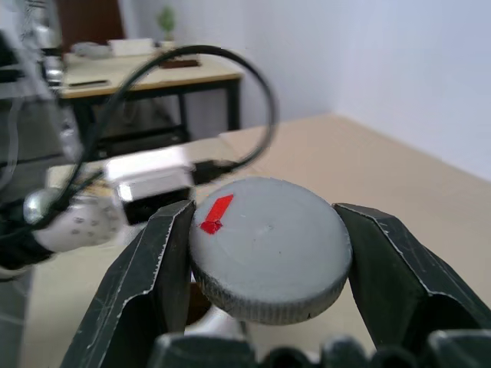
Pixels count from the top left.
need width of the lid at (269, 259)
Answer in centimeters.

Approximately 4.4 centimeters

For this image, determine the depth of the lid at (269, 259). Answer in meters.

Approximately 0.079 meters

